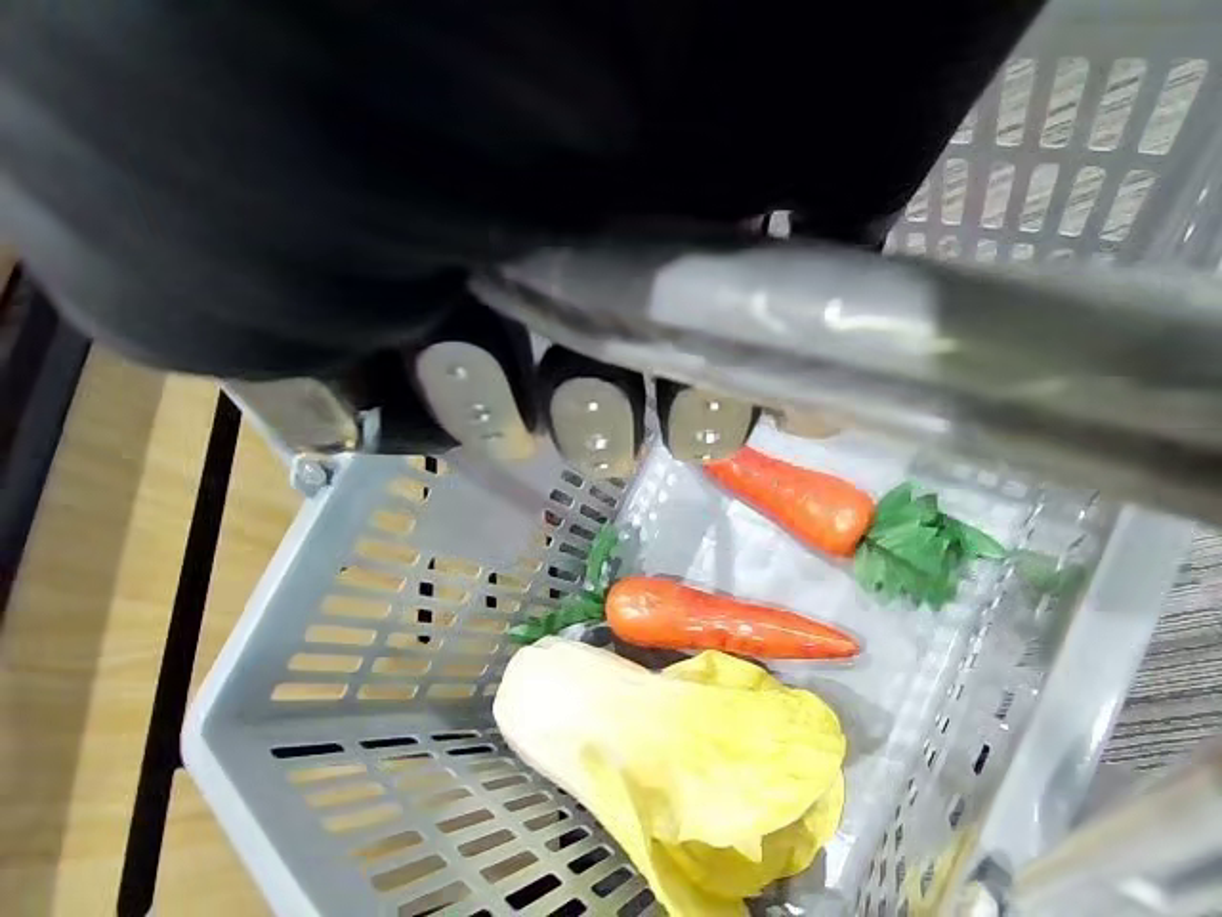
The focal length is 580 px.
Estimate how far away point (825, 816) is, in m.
0.27
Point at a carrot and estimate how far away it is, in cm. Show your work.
Location: (655, 612)
Opposite edges: (605, 607), (839, 630)
Size in pixels = √((839 − 605)² + (630 − 607)²) = 235 px
Actual size ≈ 12.6 cm
Depth = focal length × actual size / size in pixels = 580 × 12.6 / 235 = 31.1 cm
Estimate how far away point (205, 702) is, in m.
0.22
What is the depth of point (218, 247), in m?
0.05
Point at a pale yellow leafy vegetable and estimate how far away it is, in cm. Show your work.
Location: (694, 740)
Opposite edges: (594, 648), (804, 868)
Size in pixels = √((804 − 594)² + (868 − 648)²) = 304 px
Actual size ≈ 13.5 cm
Depth = focal length × actual size / size in pixels = 580 × 13.5 / 304 = 25.8 cm
